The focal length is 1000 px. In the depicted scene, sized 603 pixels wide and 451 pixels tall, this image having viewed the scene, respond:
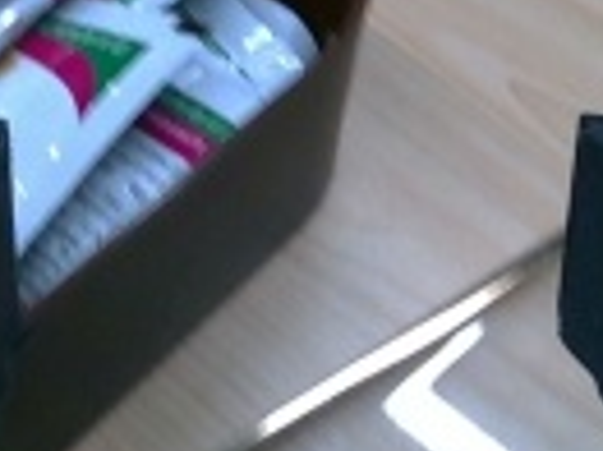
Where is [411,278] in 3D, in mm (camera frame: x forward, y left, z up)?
(242, -25, -12)

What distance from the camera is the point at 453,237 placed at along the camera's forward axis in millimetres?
249

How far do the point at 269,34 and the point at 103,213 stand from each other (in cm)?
6.5

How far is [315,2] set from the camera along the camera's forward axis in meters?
0.238

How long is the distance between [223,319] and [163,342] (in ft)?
0.061

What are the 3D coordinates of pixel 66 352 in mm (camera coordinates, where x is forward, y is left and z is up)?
(178, 42, -22)

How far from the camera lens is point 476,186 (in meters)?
0.259

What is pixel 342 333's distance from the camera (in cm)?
23.2

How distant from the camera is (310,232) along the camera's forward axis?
24.6 centimetres

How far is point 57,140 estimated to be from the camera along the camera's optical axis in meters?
0.195

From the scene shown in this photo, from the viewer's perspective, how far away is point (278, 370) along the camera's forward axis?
226 mm

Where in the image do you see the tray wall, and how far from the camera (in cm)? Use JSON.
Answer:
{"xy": [246, 186], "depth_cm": 20.0}

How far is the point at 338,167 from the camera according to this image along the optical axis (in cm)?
25.7
